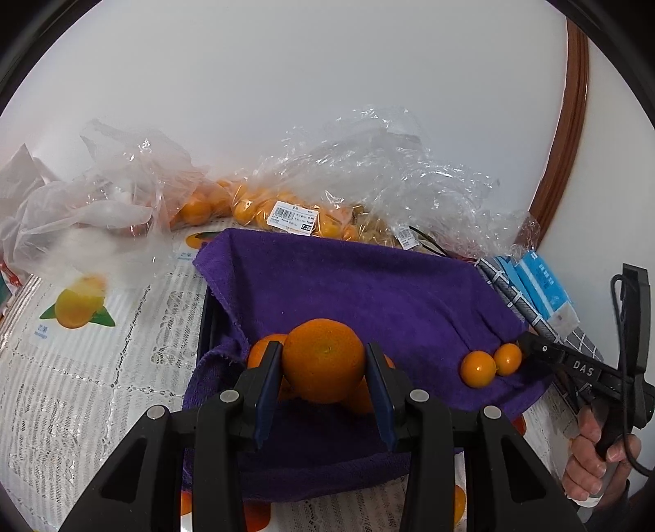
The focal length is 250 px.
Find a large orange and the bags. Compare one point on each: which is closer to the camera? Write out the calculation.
Large orange: at (323, 360), depth ≈ 10.3 cm
Bags: at (286, 209), depth ≈ 30.7 cm
Depths: 10.3 < 30.7
Answer: large orange
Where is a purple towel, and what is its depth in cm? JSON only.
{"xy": [348, 287], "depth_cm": 25.6}
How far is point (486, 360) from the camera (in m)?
0.176
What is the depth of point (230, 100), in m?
0.277
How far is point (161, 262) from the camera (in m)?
0.210
